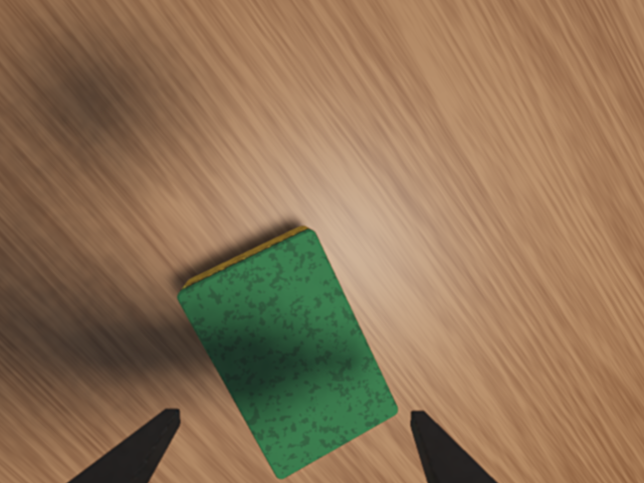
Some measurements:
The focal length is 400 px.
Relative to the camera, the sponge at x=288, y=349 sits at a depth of 17.5 cm.
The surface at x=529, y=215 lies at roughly 21.7 cm from the camera.
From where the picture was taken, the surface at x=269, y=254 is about 16.9 cm away.
